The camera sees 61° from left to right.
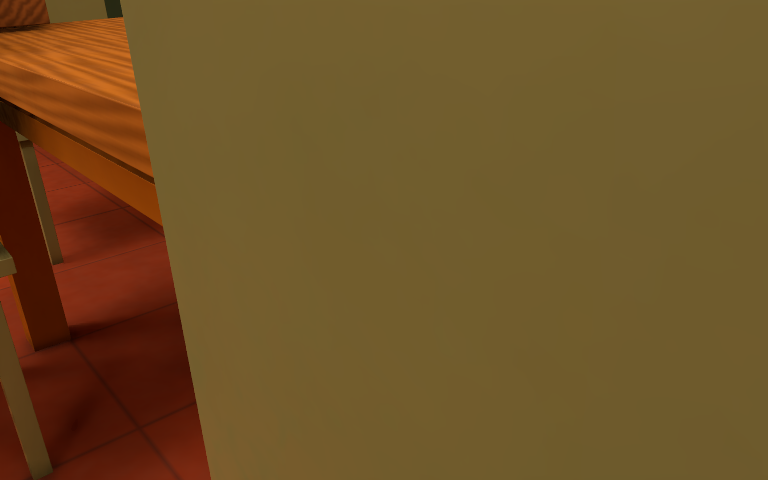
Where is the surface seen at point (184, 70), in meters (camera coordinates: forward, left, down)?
(0.229, 0.070, -0.060)

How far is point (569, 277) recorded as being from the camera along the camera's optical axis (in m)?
0.123

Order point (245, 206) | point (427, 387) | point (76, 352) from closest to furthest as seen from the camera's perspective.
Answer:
point (427, 387), point (245, 206), point (76, 352)

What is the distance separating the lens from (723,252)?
0.099 metres

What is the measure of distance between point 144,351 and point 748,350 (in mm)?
1710

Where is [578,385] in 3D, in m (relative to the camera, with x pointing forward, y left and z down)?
(0.129, -0.039, 0.029)

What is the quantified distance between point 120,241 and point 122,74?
5.780ft

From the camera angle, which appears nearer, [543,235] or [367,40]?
[543,235]

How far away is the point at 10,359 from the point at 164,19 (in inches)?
44.45

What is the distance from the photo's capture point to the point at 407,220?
0.511 ft

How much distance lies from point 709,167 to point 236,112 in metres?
0.150

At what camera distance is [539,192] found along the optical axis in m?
0.123

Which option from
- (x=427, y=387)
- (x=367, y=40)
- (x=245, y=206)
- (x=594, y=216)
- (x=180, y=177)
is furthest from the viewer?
(x=180, y=177)

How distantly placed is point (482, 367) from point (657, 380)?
0.145 feet

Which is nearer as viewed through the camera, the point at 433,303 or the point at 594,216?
the point at 594,216

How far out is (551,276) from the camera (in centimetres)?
12.6

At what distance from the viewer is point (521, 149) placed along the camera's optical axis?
123 millimetres

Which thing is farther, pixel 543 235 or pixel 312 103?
pixel 312 103

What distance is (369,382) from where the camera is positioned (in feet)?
0.629

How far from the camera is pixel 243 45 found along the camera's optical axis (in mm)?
192

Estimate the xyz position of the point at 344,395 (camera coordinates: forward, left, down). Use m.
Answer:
(0.206, 0.013, 0.049)

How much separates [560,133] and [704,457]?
0.200ft

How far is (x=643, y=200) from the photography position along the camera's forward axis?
4.19 inches
